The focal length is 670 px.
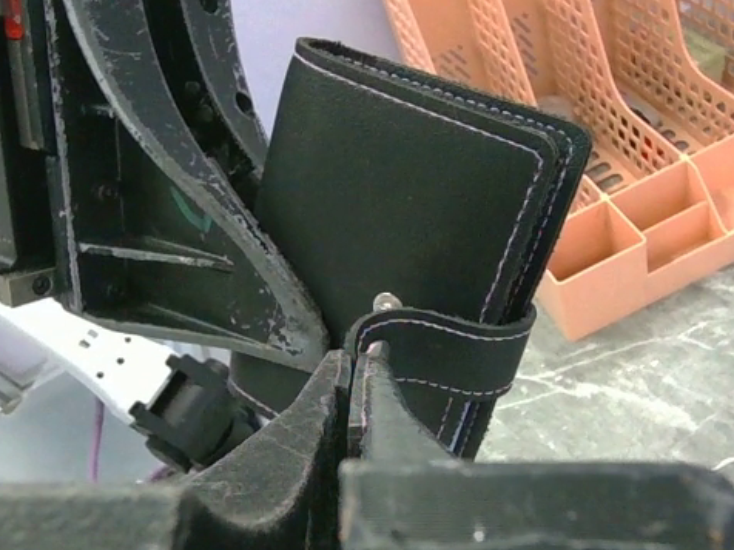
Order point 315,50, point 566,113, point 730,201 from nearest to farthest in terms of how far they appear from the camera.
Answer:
point 315,50 < point 730,201 < point 566,113

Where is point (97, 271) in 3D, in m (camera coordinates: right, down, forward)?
(-0.078, -0.001, 0.197)

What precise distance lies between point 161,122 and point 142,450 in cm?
60.4

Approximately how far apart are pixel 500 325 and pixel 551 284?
1.431 ft

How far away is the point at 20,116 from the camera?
185 millimetres

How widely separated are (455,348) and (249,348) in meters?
0.06

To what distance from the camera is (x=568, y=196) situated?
14.7cm

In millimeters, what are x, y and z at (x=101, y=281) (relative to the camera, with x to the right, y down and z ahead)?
(-78, 2, 199)

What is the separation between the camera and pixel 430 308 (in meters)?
0.16

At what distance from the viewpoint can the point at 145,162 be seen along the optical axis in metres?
0.19

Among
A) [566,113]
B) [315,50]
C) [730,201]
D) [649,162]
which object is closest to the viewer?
[315,50]

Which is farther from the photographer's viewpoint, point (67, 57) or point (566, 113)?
point (566, 113)

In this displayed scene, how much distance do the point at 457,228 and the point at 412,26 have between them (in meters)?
0.52

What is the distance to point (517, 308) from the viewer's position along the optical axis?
6.25 inches

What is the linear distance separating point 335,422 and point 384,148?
2.91 inches

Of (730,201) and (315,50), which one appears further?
(730,201)

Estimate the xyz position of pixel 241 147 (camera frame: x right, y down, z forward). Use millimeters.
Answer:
(-36, -37, 197)

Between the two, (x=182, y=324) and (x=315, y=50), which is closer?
(x=315, y=50)

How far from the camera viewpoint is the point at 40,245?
0.20 metres

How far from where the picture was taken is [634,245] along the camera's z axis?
56.7 cm

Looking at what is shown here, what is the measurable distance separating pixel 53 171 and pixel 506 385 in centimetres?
13.7

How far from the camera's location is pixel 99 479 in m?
0.70

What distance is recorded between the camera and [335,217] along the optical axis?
0.17 meters
